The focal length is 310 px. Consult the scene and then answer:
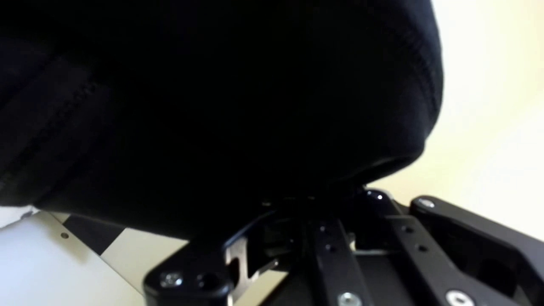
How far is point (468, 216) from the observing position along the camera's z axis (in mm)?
113

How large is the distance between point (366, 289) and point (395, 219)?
39mm

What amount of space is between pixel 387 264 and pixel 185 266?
0.191 feet

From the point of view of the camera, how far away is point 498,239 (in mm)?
99

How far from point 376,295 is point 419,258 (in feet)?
0.052

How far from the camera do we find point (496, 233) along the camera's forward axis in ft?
0.336

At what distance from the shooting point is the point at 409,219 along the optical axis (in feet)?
0.343

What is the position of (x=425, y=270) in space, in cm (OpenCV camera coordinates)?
(3.8, 2.9, 7.7)

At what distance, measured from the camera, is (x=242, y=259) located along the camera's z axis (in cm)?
10.3

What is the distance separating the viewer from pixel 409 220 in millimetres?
103

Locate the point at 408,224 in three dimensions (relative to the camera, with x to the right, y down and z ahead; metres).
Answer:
(0.044, 0.023, 0.101)

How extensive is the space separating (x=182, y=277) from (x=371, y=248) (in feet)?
0.235

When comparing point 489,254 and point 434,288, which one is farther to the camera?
point 489,254

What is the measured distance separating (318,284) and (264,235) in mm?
44

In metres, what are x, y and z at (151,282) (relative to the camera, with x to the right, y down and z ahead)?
(-0.031, 0.033, 0.081)

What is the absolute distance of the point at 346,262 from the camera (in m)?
0.082

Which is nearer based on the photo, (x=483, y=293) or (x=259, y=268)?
(x=483, y=293)

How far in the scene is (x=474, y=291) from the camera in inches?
2.76

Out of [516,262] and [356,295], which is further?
[516,262]

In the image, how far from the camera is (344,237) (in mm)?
95
